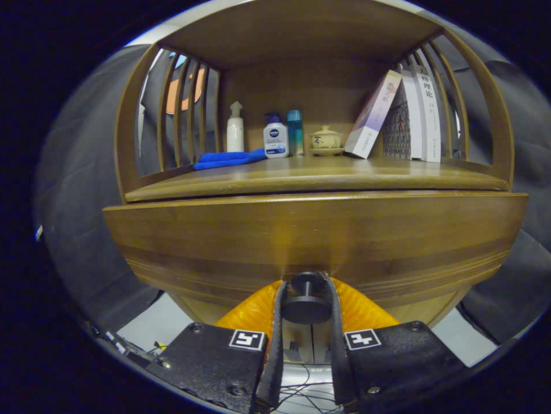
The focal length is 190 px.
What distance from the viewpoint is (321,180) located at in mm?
147

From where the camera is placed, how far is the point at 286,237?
153mm

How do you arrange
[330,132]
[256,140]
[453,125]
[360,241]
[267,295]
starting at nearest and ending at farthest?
[267,295] → [360,241] → [453,125] → [330,132] → [256,140]

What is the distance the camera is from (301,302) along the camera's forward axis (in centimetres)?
10.6

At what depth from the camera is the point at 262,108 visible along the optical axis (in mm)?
452

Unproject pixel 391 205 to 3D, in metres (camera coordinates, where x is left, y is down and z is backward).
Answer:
(-0.091, -0.002, -0.126)

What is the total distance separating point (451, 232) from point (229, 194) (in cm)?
22.1

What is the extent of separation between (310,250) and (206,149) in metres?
0.427

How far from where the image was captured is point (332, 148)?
1.229ft

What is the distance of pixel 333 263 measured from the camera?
15.2cm

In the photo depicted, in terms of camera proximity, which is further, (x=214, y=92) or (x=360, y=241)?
(x=214, y=92)

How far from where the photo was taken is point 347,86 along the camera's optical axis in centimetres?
36.9

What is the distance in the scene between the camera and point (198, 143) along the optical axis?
0.419 metres

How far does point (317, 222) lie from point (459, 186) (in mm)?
151

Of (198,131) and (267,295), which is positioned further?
(198,131)

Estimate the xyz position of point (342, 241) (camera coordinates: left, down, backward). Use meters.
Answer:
(-0.056, 0.034, -0.145)

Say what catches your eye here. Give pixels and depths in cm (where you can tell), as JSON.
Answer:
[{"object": "wooden countertop", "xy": [316, 172]}, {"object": "drawer", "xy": [316, 235], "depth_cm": 14.7}]

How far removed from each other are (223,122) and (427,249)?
58.6 cm
